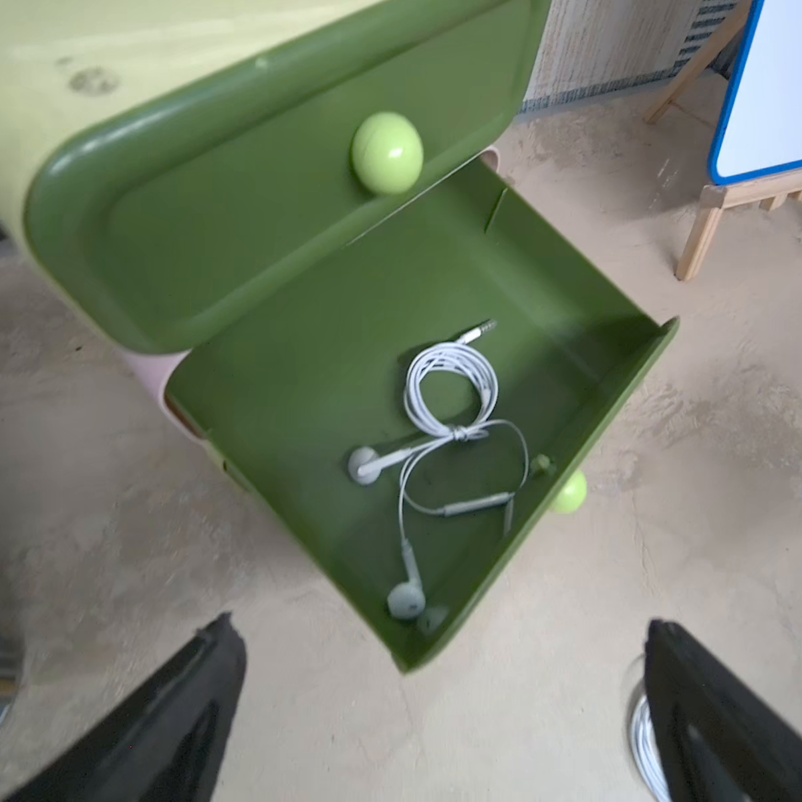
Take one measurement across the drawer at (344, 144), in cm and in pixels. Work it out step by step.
Real span ≈ 17.3 cm
Endpoints: (53, 277), (532, 60)
Apparent span = √((532 - 53)² + (277 - 60)²) = 526 px
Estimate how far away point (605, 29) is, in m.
0.471
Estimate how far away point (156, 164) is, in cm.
9.9
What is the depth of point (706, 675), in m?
0.079
